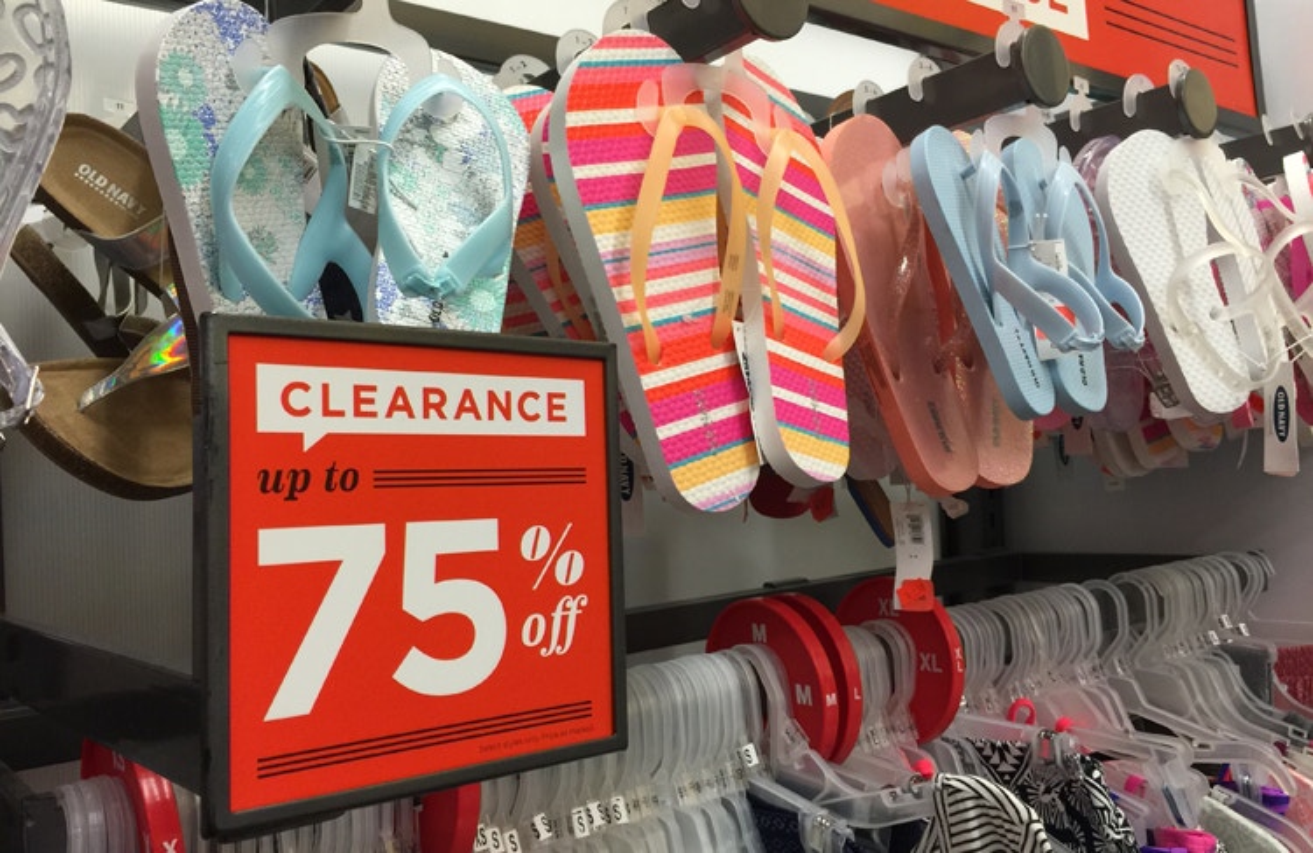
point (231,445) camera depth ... 66.7 cm.
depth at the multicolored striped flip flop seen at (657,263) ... 93.6 cm.
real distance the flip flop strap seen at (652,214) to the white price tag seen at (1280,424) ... 62.1 cm.
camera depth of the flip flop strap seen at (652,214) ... 90.3 cm.
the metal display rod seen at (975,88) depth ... 113.1 cm.
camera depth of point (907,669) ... 121.5 cm.
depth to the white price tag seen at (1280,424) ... 127.8 cm.
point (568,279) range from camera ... 96.7 cm.
